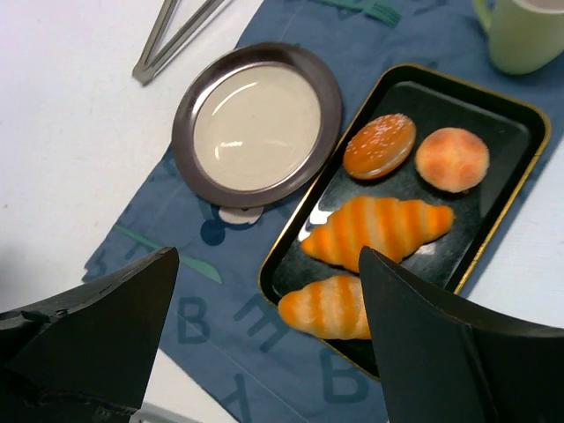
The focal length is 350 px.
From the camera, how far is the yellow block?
Not in this picture.
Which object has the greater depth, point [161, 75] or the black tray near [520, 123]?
Point [161, 75].
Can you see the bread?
Yep.
